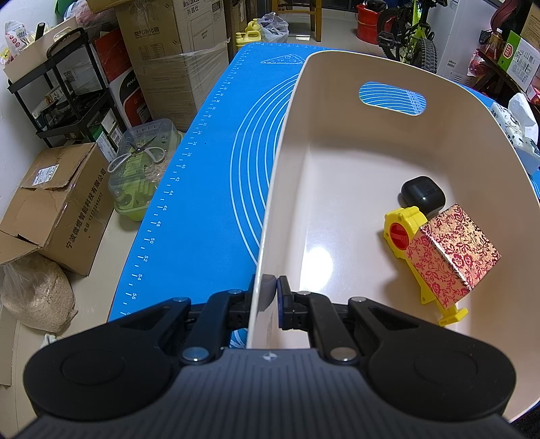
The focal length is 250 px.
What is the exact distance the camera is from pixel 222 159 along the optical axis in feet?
0.941

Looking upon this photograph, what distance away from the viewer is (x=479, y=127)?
18.2 centimetres

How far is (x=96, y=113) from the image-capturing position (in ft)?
2.234

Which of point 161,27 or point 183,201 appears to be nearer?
point 183,201

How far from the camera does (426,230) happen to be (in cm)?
15.4

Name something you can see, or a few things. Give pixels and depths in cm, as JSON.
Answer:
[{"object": "yellow tape measure", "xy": [403, 230], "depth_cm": 19.9}, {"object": "red patterned box", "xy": [452, 253], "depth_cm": 14.2}, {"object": "beige bin", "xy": [338, 111], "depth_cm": 26.0}, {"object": "black case", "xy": [422, 196], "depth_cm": 22.9}]

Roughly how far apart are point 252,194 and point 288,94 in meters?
0.200

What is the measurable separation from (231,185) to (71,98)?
79.4 cm

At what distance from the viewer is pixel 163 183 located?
271 mm

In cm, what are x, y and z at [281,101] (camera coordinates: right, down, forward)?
(1.5, -17.6, 34.8)

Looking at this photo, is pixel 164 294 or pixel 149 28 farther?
pixel 149 28

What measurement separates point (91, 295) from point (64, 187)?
13.84 inches

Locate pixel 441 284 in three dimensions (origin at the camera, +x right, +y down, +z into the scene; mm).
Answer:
(125, 48, 150)

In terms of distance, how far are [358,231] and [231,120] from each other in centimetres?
22.2

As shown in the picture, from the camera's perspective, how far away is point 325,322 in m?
0.075

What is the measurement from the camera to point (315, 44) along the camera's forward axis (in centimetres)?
150.2

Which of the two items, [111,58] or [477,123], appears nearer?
[477,123]

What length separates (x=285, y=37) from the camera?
1384mm
